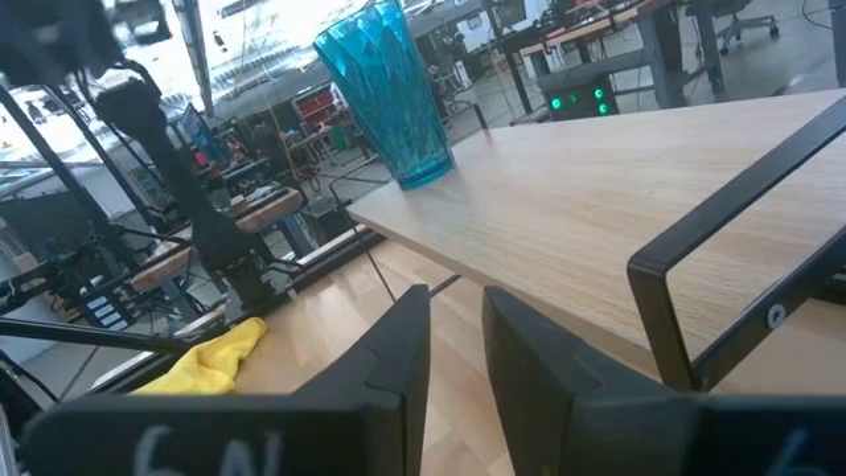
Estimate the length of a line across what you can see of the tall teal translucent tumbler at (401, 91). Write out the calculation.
Actual size ≈ 7.3 cm
Endpoints: (357, 116), (427, 78)
Size in the image = √((427 - 357)² + (116 - 78)²) = 80 px
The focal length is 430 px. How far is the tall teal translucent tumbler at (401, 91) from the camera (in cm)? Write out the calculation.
Depth = focal length · actual size / size in the image = 430 · 7.3 / 80 = 39.2 cm
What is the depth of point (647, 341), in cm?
12.5
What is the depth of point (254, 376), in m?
0.55
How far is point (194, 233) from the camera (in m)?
0.67
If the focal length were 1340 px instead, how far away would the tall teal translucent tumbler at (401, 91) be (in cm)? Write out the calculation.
Depth = focal length · actual size / size in the image = 1340 · 7.3 / 80 = 122.3 cm
